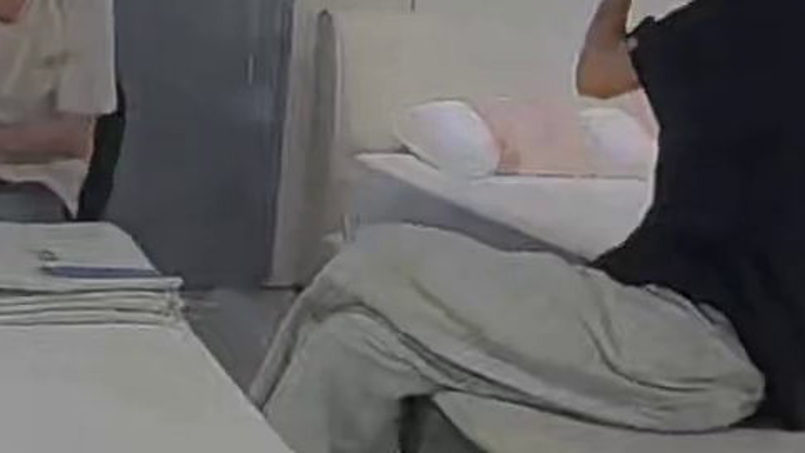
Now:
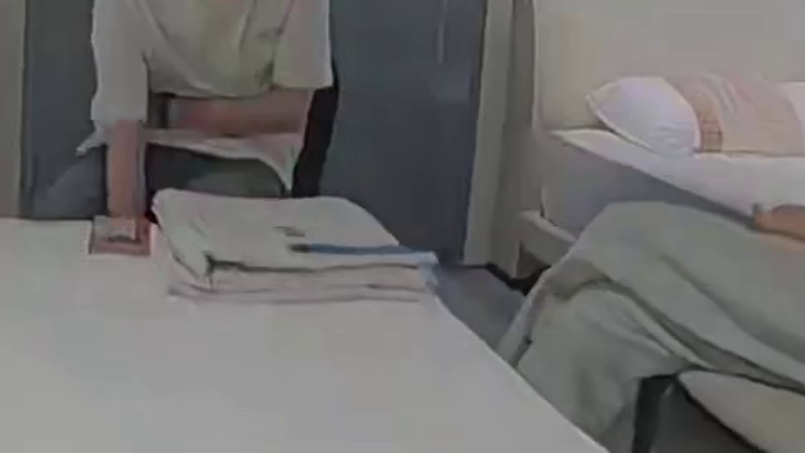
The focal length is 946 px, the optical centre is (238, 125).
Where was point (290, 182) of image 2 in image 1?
[74, 206]
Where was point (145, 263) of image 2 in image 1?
out of view
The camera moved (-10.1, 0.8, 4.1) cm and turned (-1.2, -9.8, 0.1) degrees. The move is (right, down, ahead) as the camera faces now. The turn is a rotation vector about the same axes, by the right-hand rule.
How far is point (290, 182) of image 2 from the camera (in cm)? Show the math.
Match in image 1: (74, 206)
Lens distortion: small
Corrected for the turn = (74, 206) rotated by (1.2, 9.8, -0.1) degrees = (238, 185)
Parallax in x = 238 - 290 = -52 px
Pixels from centre = 238 - 238 = 0 px
Depth = (focal length * move right - pixels from centre * move ahead) / parallax = (946 * (-10.1) - 0 * 4.1) / (-52) = (-9554.6 - 0) / (-52) = -9554.6 / (-52) = 183.7 cm
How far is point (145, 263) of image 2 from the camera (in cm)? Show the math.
Match in image 1: out of view, so can't triangulate
Depth ≈ 111.7 cm
